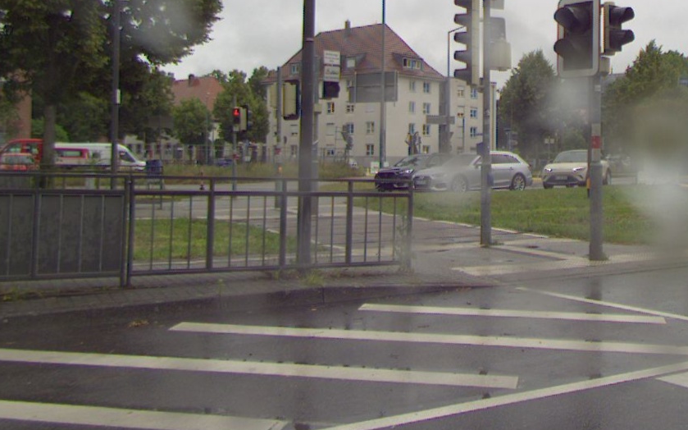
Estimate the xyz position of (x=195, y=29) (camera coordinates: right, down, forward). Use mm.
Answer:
(-5471, -6695, 30923)

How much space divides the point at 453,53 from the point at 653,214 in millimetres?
5506

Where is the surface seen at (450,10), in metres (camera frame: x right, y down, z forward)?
(1.61, -2.96, 11.90)

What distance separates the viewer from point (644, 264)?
900 centimetres

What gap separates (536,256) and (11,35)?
23808mm

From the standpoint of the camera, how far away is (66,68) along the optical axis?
97.6ft

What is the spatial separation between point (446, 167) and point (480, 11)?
45.4ft

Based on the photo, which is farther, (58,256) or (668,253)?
(668,253)

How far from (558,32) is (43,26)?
2420cm

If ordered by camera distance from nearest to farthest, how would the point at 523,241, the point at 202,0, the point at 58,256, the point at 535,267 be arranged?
the point at 58,256, the point at 535,267, the point at 523,241, the point at 202,0

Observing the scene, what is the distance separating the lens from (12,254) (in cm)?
717

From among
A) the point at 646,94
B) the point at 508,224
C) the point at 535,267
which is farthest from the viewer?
the point at 646,94

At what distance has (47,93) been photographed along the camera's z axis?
29.9 metres

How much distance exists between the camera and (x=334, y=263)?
8.36 metres

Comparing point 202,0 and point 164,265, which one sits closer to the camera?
point 164,265

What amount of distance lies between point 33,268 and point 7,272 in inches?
8.0

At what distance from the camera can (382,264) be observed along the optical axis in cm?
879

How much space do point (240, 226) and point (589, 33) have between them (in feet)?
22.3

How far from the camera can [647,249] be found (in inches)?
392

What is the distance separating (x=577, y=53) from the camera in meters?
9.55

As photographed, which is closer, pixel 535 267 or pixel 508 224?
pixel 535 267

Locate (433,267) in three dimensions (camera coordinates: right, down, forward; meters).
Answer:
(0.97, 0.54, 8.60)

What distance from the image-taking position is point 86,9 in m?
27.9
